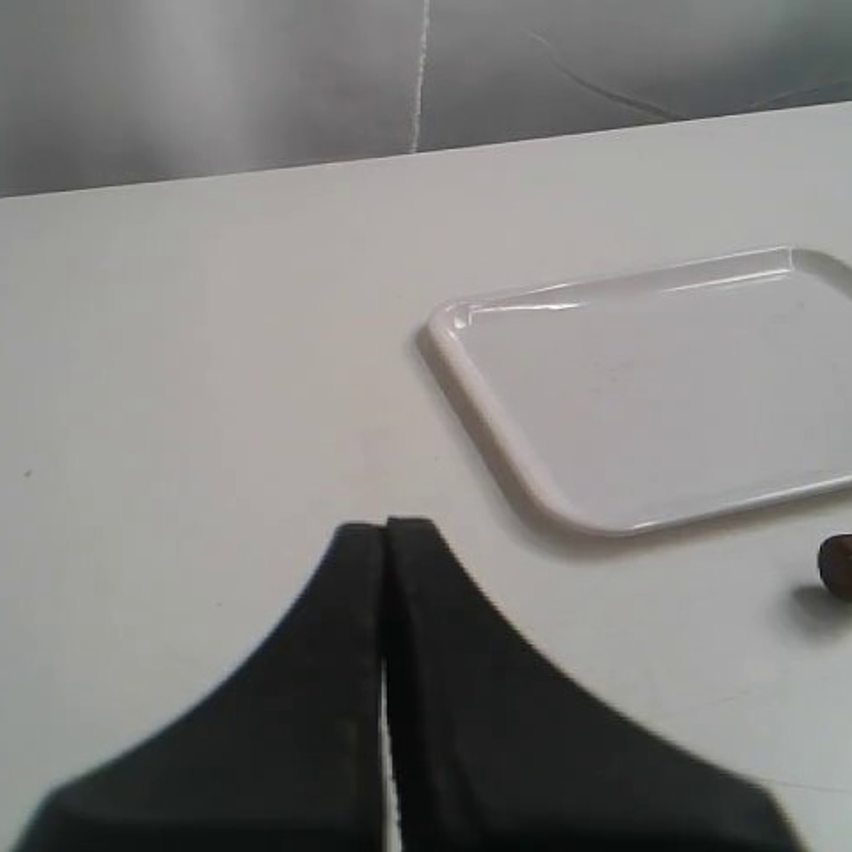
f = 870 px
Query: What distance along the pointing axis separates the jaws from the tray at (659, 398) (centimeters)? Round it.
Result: 29 cm from the fingertips.
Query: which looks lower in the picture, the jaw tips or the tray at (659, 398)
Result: In the picture, the jaw tips appear lower than the tray at (659, 398).
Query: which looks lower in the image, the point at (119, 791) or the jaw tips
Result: The point at (119, 791) is lower in the image.
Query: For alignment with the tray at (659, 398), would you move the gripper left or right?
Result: Right, that's it.
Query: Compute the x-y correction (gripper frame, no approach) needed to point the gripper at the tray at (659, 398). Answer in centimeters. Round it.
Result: The gripper should go 13 cm to the right and 8 cm down.
